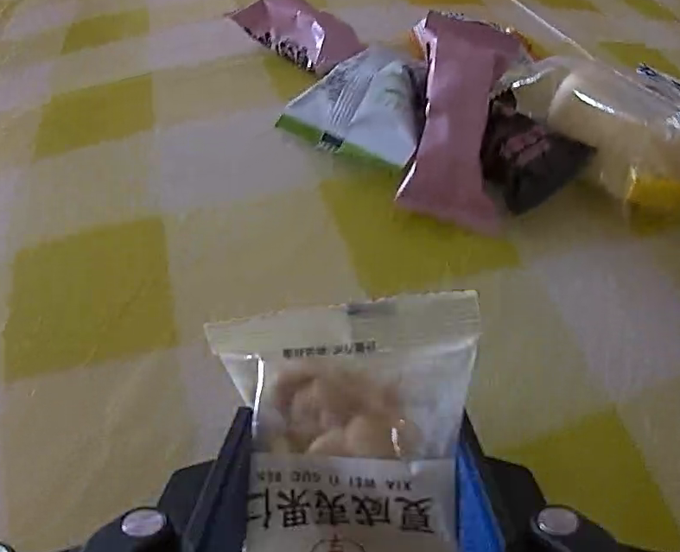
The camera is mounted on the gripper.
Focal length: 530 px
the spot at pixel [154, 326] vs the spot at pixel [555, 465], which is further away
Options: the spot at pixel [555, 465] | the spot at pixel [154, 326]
the spot at pixel [154, 326]

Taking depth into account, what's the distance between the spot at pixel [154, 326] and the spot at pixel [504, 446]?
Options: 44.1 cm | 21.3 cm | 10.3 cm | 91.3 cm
10.3 cm

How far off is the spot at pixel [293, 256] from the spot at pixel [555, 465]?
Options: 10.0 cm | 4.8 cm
10.0 cm

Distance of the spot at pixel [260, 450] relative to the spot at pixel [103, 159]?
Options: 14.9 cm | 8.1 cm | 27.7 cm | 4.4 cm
14.9 cm

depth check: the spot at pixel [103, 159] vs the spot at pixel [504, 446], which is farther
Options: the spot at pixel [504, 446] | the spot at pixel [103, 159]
the spot at pixel [103, 159]

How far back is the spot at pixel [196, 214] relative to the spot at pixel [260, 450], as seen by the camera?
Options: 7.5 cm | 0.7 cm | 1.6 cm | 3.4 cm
7.5 cm

